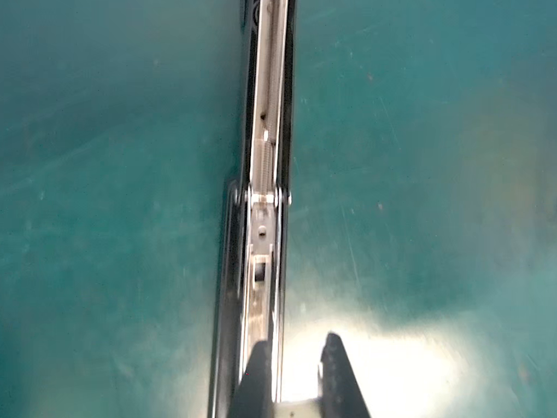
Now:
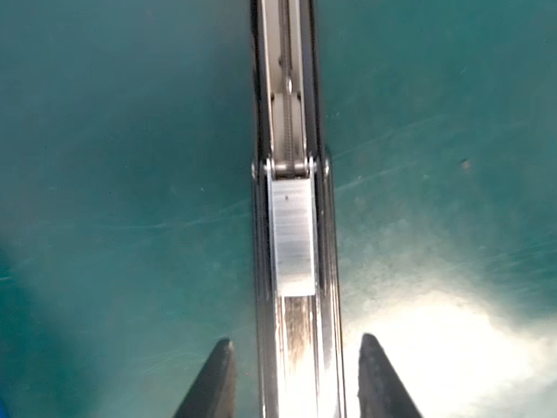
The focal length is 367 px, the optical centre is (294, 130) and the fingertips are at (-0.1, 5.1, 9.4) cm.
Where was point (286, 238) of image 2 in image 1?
[256, 249]
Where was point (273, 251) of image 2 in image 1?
[245, 258]
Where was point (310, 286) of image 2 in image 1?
[267, 293]
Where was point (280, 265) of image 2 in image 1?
[249, 269]
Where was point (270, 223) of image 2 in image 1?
[245, 240]
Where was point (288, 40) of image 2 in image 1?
[269, 102]
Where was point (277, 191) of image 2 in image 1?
[253, 214]
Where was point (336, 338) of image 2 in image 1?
[279, 334]
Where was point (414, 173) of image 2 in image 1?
[344, 208]
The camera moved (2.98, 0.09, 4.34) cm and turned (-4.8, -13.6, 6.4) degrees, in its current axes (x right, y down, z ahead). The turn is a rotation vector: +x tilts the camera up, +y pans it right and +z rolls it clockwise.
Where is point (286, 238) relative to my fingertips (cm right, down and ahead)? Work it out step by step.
In image 1: (256, 249)
Lens distortion: small
Without the rotation = (256, 249) rotated by (4.8, 13.6, -6.4) degrees = (355, 215)
Disparity in x = 355 - 286 = 69 px
Pixels from centre = 355 - 294 = 61 px
Depth = (focal length · move right - pixels from centre · move ahead) / disparity = (367 · 2.98 - 61 · 4.34) / 69 = (1093.66 - 264.74) / 69 = 828.92 / 69 = 12.0 cm
Right of the camera ≈ -0.3 cm
Down from the camera ≈ 3.3 cm
Offset = (right, down, depth) - fingertips = (-0.3, 3.3, 12.0) - (-0.1, 5.1, 9.4) = (-0.2, -1.8, 2.6) cm
Would the fingertips close on that exact spot? no
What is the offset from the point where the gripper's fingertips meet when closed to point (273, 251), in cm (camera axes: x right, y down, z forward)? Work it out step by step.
In image 1: (245, 258)
Lens distortion: small
Without the rotation = (245, 258) rotated by (4.8, 13.6, -6.4) degrees = (345, 224)
Disparity in x = 345 - 273 = 72 px
Pixels from centre = 345 - 294 = 51 px
Depth = (focal length · move right - pixels from centre · move ahead) / disparity = (367 · 2.98 - 51 · 4.34) / 72 = (1093.66 - 221.34) / 72 = 872.32 / 72 = 12.1 cm
Right of the camera ≈ -0.7 cm
Down from the camera ≈ 3.7 cm
Offset = (right, down, depth) - fingertips = (-0.7, 3.7, 12.1) - (-0.1, 5.1, 9.4) = (-0.6, -1.4, 2.7) cm
Would the fingertips close on that exact spot? no
